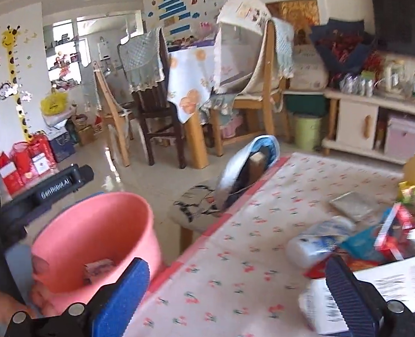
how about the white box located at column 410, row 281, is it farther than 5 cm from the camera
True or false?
True
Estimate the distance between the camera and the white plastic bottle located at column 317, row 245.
The image puts the white plastic bottle located at column 317, row 245 at a depth of 21.8 cm.
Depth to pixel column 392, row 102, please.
Measured from the camera, pixel column 392, row 102 is 98.2 cm away.
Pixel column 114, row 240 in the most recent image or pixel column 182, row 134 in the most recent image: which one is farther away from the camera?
Comparing pixel column 182, row 134 in the most recent image and pixel column 114, row 240 in the most recent image, the more distant object is pixel column 182, row 134 in the most recent image.
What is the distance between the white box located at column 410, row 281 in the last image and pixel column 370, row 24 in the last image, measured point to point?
The segment joining the white box located at column 410, row 281 in the last image and pixel column 370, row 24 in the last image has a length of 165.5 cm.
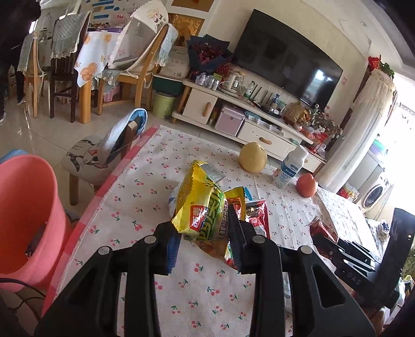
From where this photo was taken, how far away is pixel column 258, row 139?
The depth of pixel column 258, row 139 is 146.9 cm.
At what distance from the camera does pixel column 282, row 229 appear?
Pixel column 282, row 229 is at a depth of 30.7 cm.
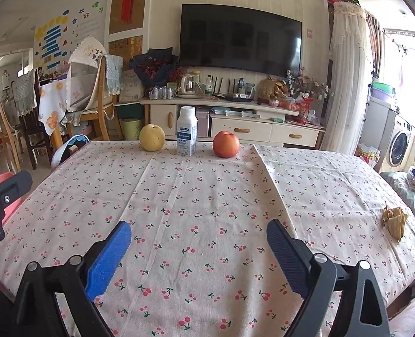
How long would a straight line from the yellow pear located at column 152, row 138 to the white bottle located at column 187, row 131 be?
The 3D distance between the yellow pear located at column 152, row 138 and the white bottle located at column 187, row 131 comes to 10.8 cm.
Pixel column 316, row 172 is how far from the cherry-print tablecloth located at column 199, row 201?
Pixel column 316, row 172 lies at a distance from the cherry-print tablecloth located at column 199, row 201 of about 37.3 cm.
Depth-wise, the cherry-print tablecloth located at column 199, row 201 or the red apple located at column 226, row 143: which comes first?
Weighing the cherry-print tablecloth located at column 199, row 201 against the red apple located at column 226, row 143 for camera distance, the nearer is the cherry-print tablecloth.
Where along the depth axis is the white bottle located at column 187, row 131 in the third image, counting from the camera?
The image puts the white bottle located at column 187, row 131 in the third image at a depth of 46.8 cm.
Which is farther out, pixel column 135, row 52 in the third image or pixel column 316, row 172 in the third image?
In terms of distance to the camera, between pixel column 135, row 52 in the third image and pixel column 316, row 172 in the third image the larger belongs to pixel column 135, row 52 in the third image.
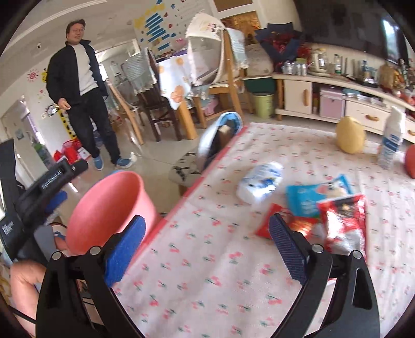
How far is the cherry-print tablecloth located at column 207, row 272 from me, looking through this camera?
The distance from the camera to the cherry-print tablecloth located at column 207, row 272 is 17.6 cm.
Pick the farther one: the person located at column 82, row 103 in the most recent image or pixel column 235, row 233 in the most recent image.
When the person located at column 82, row 103 in the most recent image and pixel column 235, row 233 in the most recent image are compared by camera distance, the farther is the person located at column 82, row 103 in the most recent image.
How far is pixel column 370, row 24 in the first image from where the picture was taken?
The camera is separated from pixel column 370, row 24 in the first image by 104.5 cm.
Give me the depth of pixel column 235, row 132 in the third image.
Pixel column 235, row 132 in the third image lies at roughly 155.8 cm from the camera.
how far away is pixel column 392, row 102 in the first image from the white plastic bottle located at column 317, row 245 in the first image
Straight-line distance, the white plastic bottle located at column 317, row 245 in the first image to pixel column 392, row 102 in the first image: 128.5 cm.
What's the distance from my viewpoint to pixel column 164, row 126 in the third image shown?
The camera depth at pixel column 164, row 126 in the third image shown is 155.4 cm.
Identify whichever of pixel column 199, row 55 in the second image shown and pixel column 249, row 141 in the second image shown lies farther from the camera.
Checking pixel column 199, row 55 in the second image shown against pixel column 249, row 141 in the second image shown, the farther from the camera turns out to be pixel column 249, row 141 in the second image shown.
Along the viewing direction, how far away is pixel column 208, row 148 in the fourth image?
Seen from the camera, pixel column 208, row 148 in the fourth image lies at a depth of 44.7 cm.
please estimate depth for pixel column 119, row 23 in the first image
The distance from the camera to pixel column 119, row 23 in the first image is 400.4 cm.
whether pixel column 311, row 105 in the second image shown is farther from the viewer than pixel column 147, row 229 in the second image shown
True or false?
True
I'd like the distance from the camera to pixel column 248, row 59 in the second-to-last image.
The distance between the camera and pixel column 248, row 59 in the second-to-last image comes out to 146.4 cm.
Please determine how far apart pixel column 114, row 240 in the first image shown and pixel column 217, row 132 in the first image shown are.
The actual distance between pixel column 114, row 240 in the first image shown and pixel column 217, row 132 in the first image shown is close to 132.5 cm.
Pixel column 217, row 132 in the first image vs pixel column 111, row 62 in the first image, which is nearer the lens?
Looking at pixel column 217, row 132 in the first image and pixel column 111, row 62 in the first image, the camera sits closer to pixel column 217, row 132 in the first image.
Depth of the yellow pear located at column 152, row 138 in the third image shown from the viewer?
From the lens, the yellow pear located at column 152, row 138 in the third image shown is about 49.0 cm away.
